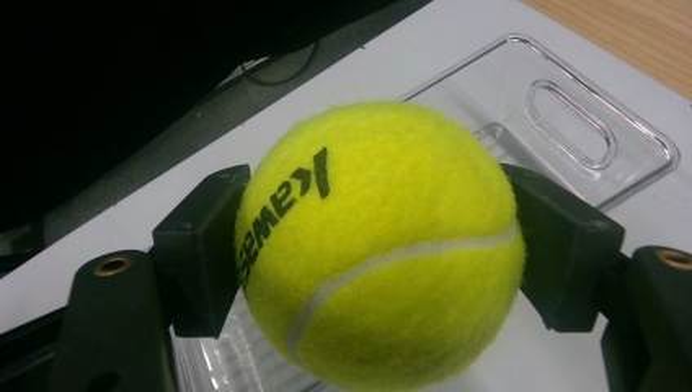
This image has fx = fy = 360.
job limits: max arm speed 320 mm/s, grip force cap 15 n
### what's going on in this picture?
a gripper with two dark fingers is holding a bright yellow tennis ball over a clear plastic tray on a white surface.

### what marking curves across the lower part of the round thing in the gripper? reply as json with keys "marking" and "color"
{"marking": "curved seam line", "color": "whitish grey"}

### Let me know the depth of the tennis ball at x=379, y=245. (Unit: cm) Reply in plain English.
Around 6.1 centimetres.

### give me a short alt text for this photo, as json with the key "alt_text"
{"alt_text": "a yellow tennis ball held between two dark gripper fingers above a clear plastic tray on a white surface"}

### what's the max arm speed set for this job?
the max arm speed is 320 mm/s.

